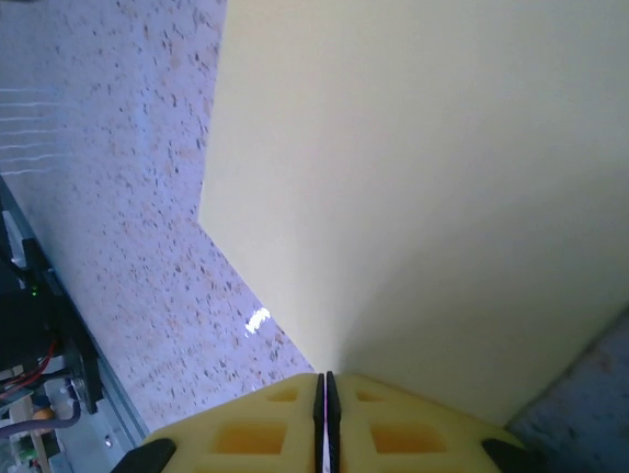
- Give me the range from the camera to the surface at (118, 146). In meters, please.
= 0.175
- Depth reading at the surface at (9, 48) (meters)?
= 0.310
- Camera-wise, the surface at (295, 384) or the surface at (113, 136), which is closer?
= surface at (295, 384)
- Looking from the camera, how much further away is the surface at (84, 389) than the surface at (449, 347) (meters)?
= 0.262
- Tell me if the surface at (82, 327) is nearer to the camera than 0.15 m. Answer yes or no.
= no
